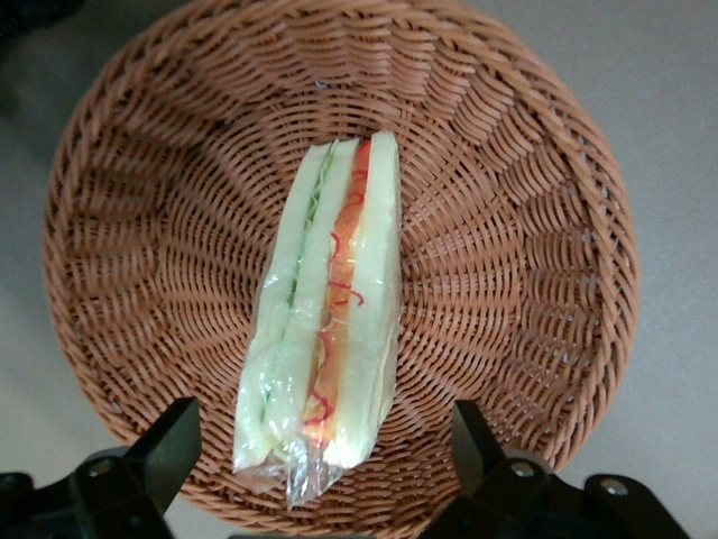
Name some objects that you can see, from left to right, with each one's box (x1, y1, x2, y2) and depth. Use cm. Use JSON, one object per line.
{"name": "brown wicker basket", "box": [44, 0, 637, 538], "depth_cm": 24.8}
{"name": "wrapped sandwich", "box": [233, 131, 401, 505], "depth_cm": 15.0}

